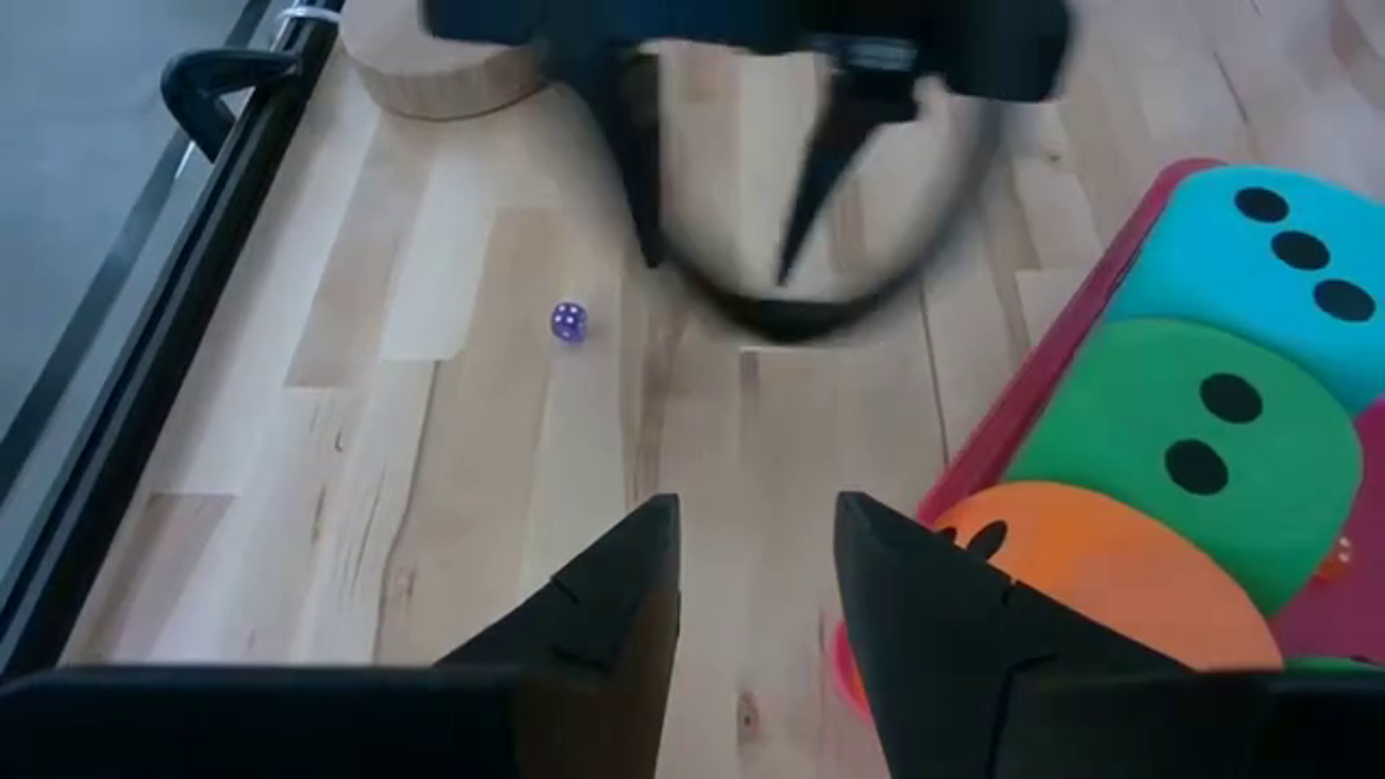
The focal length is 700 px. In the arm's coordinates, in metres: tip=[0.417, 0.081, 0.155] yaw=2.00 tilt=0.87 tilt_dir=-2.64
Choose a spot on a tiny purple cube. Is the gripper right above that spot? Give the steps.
Tiny purple cube: at (568, 325)
Going straight down, the gripper lands at: (768, 674)
Offset right in the picture ≈ -0.085 m
Offset up in the picture ≈ 0.152 m
Picture right, in the arm's axes = (cos(yaw), sin(yaw)) = (cos(2.00), sin(2.00)) = (-0.416, 0.909)
Picture up, in the arm's axes = (-sin(yaw), cos(yaw)) = (-0.909, -0.416)
Move = offset right × picture right + offset up × picture up = -0.085 × (-0.416, 0.909) + 0.152 × (-0.909, -0.416) = (-0.103, -0.140) m
Goal = tip + move = (0.417, 0.081) + (-0.103, -0.140) = (0.314, -0.059) m
Length of the move = √((-0.103)² + (-0.140)²) = 0.174 m
Lined up (within 0.02 m)? 0.174 ≥ 0.02, so no
